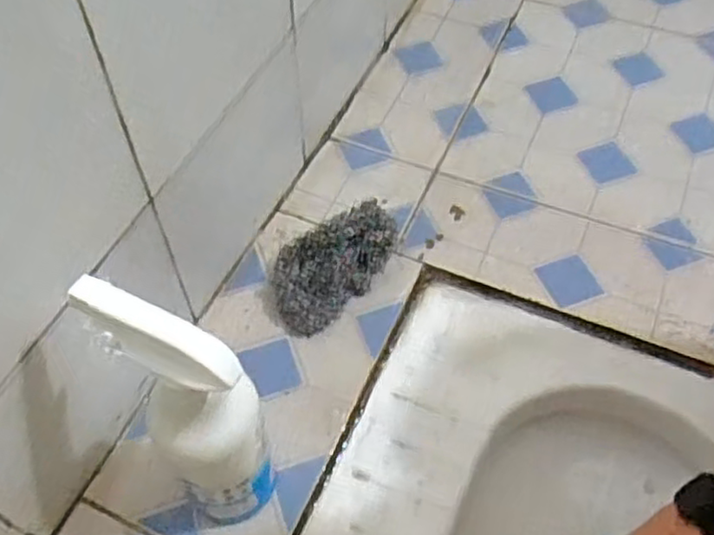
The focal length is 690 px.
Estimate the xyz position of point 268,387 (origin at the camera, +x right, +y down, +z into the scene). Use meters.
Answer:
(-0.070, 0.095, 0.544)

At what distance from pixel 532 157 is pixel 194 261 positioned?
338 millimetres

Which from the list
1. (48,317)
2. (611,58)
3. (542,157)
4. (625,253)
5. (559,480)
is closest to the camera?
(48,317)

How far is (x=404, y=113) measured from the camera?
710 millimetres

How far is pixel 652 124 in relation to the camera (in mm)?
698

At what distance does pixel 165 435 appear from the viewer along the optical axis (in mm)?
384

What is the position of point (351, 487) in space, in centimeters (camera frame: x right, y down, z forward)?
(-0.4, 16.1, 50.7)

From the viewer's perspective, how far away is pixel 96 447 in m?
0.499

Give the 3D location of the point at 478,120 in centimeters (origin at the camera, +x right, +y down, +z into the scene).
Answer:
(12.3, -14.9, 70.6)

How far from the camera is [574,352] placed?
56.9 centimetres

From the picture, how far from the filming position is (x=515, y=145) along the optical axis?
0.686m

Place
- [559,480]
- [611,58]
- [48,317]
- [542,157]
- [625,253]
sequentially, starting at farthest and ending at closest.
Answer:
[611,58] → [542,157] → [625,253] → [559,480] → [48,317]

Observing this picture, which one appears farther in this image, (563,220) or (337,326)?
(563,220)

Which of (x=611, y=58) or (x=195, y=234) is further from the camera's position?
(x=611, y=58)

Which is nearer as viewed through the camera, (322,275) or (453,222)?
(322,275)

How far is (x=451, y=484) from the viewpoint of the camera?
51.6 centimetres

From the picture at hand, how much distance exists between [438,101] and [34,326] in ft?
1.548

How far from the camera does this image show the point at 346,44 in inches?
28.83

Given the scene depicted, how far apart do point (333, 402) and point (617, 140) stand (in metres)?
0.385

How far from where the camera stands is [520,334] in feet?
1.896

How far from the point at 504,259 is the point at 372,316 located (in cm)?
13.2

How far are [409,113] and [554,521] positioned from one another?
405 millimetres

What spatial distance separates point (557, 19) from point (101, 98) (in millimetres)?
568
